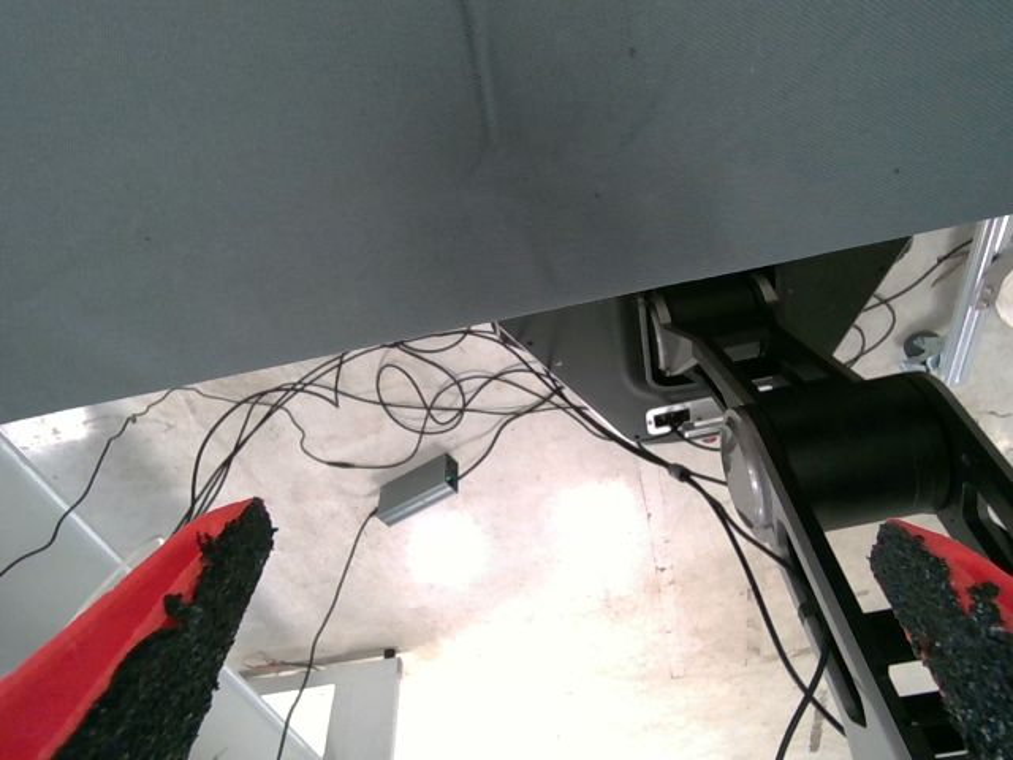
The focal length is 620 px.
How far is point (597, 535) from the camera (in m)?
1.46
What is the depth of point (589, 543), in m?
1.48
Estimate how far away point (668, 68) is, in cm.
18.7
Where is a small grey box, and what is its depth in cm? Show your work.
Location: (420, 493)
Endpoints: (375, 510), (458, 468)
Size in the image = √((458 - 375)² + (510 - 468)²) = 93 px
Actual size ≈ 20.7 cm
Depth = focal length · actual size / size in the image = 620 · 20.7 / 93 = 138.0 cm
